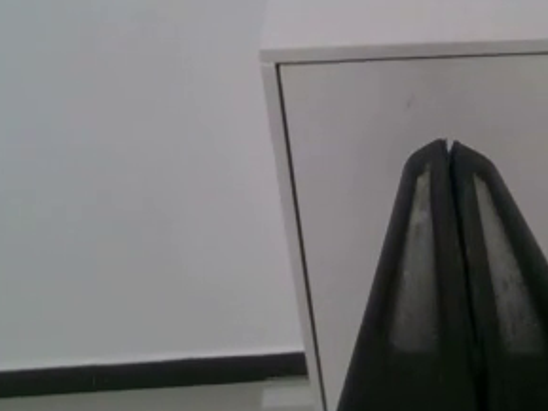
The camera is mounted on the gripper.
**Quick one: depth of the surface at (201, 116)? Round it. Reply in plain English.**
It's roughly 66 cm from the lens.

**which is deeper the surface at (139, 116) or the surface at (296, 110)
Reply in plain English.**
The surface at (139, 116) is farther.

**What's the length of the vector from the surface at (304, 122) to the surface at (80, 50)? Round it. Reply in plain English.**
Somewhere around 34 cm.

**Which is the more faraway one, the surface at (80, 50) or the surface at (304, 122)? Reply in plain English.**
It's the surface at (80, 50).

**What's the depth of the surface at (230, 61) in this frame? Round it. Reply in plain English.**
Roughly 61 cm.

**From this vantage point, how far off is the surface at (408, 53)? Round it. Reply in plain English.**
33 cm from the camera.

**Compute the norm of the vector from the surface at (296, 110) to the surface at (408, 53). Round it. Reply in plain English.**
roughly 7 cm

